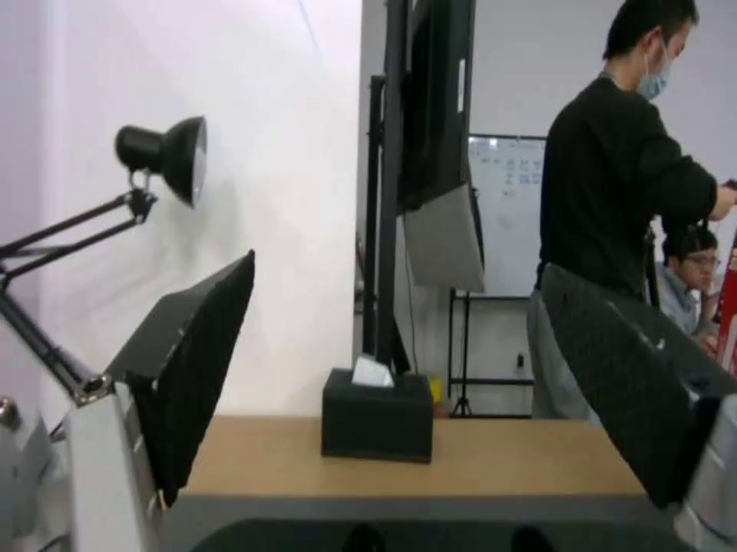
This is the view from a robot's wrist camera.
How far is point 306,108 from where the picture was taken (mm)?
814
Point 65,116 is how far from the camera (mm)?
790
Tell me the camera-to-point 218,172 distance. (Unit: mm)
811
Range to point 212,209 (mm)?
812
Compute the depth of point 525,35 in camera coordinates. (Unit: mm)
2827
